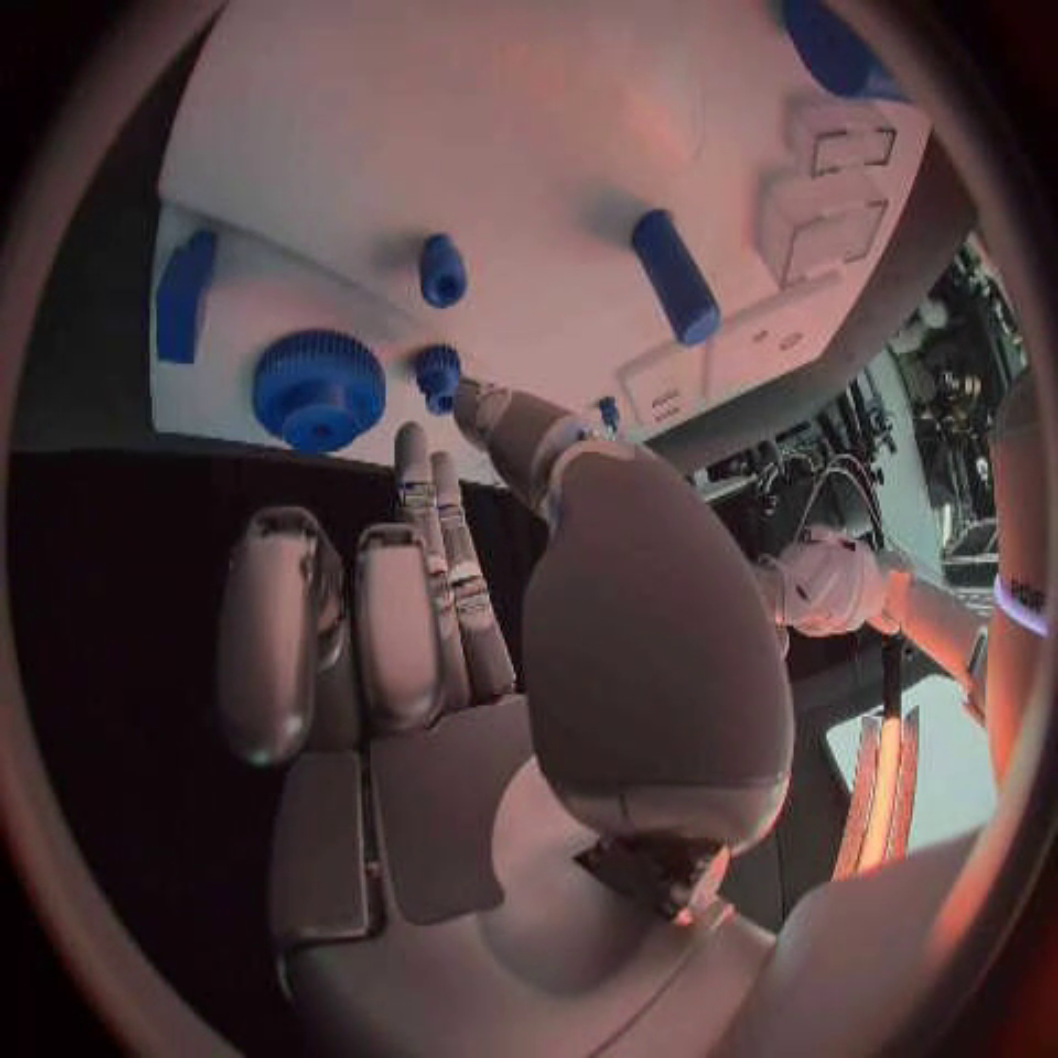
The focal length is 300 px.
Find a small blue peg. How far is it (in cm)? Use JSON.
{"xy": [439, 276], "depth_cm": 6.7}
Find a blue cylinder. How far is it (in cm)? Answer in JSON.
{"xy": [675, 274], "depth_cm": 7.2}
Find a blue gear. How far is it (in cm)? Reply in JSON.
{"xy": [318, 391], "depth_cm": 9.6}
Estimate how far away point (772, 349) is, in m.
0.177
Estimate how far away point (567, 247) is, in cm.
8.3
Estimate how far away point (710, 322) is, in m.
0.072
